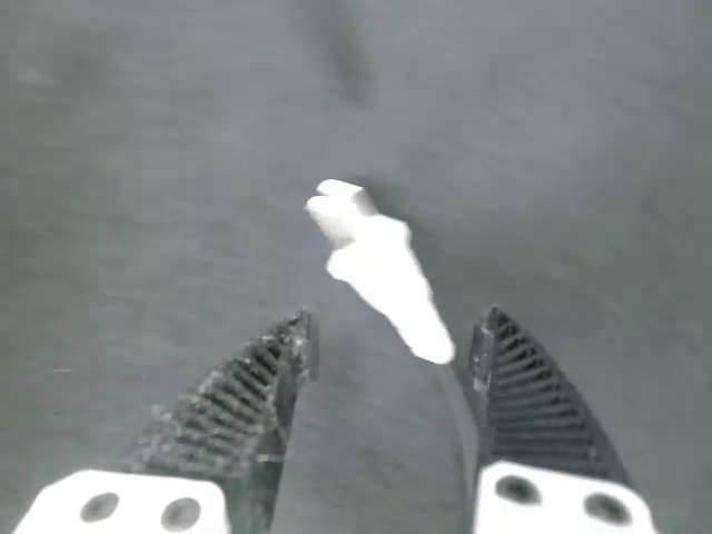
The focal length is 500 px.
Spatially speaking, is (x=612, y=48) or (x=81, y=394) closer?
(x=612, y=48)

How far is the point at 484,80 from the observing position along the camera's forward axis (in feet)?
0.44

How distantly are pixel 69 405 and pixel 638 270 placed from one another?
18.1 cm

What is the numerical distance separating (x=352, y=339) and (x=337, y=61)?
0.263ft

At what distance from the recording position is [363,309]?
15.3 cm

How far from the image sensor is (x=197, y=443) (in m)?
0.09

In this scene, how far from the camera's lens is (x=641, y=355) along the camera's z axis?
0.518 ft

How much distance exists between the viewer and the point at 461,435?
0.544 feet

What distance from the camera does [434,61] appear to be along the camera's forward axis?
0.13 meters

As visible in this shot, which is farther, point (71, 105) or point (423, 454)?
point (423, 454)

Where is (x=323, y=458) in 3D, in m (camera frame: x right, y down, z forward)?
(-0.009, 0.066, 0.169)

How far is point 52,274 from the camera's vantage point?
0.15 m

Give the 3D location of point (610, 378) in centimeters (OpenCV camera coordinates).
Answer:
(8.2, 3.8, 16.0)

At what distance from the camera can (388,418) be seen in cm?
16.4

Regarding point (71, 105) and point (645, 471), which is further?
point (645, 471)

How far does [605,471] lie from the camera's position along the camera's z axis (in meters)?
0.08

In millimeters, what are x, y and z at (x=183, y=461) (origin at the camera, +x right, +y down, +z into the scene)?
(-27, 32, 82)

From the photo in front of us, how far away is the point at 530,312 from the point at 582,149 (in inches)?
1.93

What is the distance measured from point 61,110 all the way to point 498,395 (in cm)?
13.0

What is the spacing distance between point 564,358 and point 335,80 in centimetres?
10.8

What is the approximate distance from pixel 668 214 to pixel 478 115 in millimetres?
62
